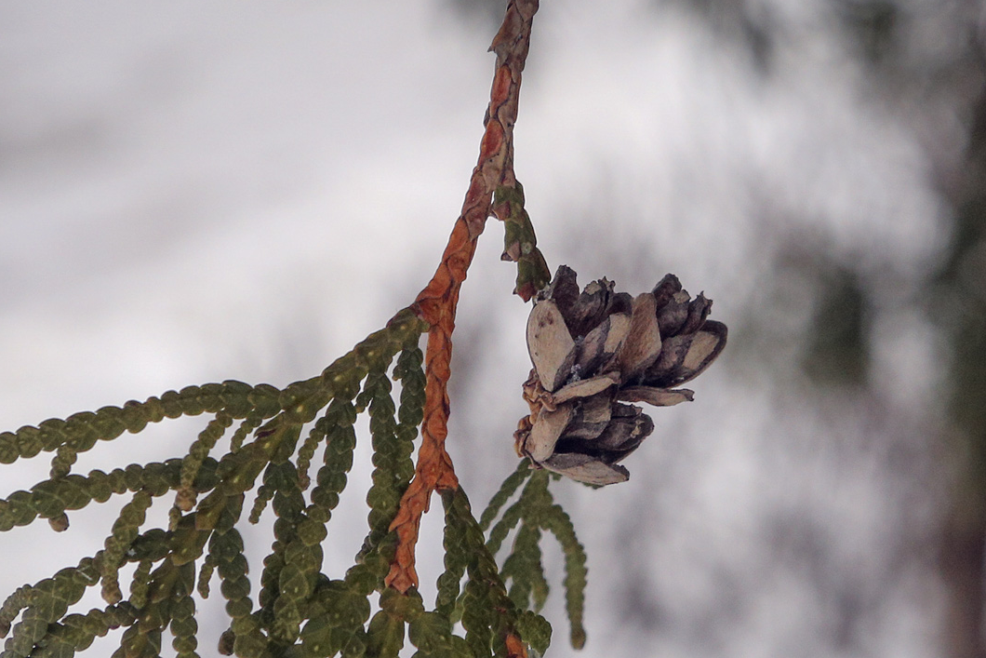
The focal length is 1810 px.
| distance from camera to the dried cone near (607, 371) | 9.2 cm |
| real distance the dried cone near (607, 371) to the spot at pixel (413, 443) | 1.2 cm |
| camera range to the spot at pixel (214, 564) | 9.3 cm |
